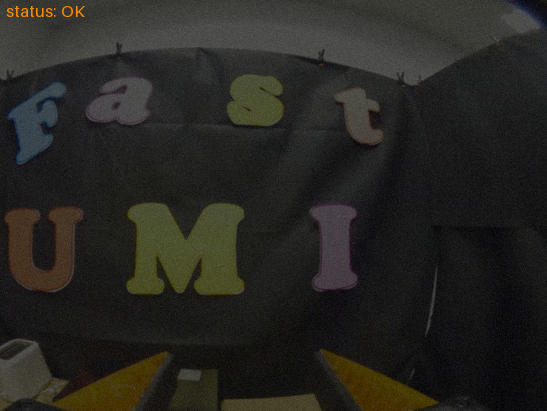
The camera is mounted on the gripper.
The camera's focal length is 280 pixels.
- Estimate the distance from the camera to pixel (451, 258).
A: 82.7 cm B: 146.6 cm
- A
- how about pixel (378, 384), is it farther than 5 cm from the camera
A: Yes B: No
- A
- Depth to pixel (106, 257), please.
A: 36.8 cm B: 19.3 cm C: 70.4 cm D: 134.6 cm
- C
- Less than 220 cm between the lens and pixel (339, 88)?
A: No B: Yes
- B
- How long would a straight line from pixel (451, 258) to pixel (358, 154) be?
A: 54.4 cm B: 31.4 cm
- A
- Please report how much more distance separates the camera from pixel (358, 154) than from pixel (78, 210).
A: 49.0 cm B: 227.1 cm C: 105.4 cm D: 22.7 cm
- D
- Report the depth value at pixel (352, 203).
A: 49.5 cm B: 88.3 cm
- B
